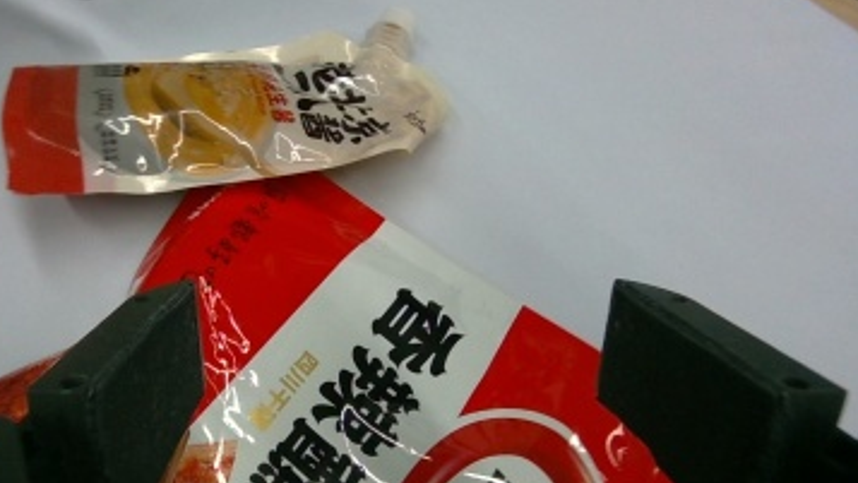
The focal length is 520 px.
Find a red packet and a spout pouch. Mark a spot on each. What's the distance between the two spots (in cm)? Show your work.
Red packet: at (390, 419), depth ≈ 15.3 cm
Spout pouch: at (222, 104), depth ≈ 18.3 cm
Offset in the image plane ≈ 11.7 cm
Depth offset = 18.3 - 15.3 = 3.0 cm
Distance = √(offset in the image plane² + depth offset²) = √(11.7² + 3.0²) = 12.1 cm
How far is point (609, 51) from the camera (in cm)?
26.6
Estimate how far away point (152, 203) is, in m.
0.190
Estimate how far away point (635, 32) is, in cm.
27.7
